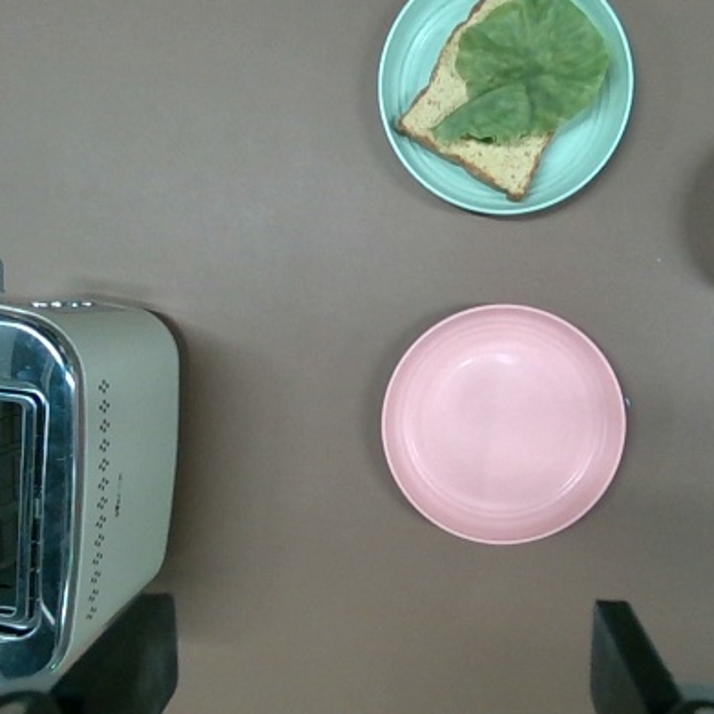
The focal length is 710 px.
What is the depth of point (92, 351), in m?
0.461
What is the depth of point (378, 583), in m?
0.623
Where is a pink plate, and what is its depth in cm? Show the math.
Pixel: (504, 422)
Edge pixels: (382, 425), (627, 425)
Size in the image = 627 - 382 = 245 px
Real size ~ 20.3 cm
Depth = focal length * real size / size in the image = 710 * 20.3 / 245 = 58.8 cm
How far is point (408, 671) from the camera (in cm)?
62.9
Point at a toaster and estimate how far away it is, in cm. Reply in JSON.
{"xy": [8, 493], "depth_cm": 45.9}
